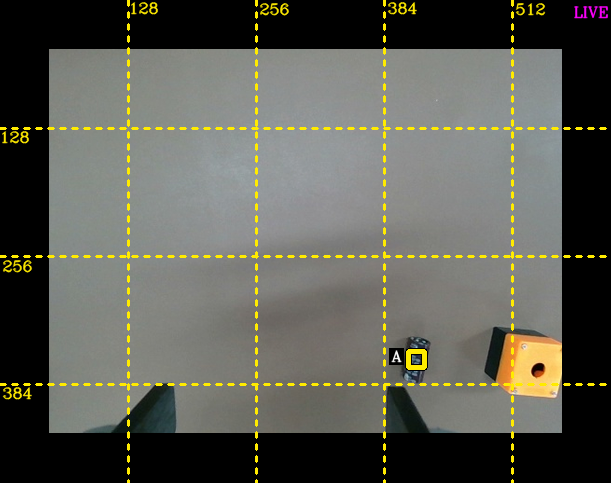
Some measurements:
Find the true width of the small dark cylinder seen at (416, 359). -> 0.034 metres or so.
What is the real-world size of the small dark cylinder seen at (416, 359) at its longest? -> Looks like 0.068 metres.
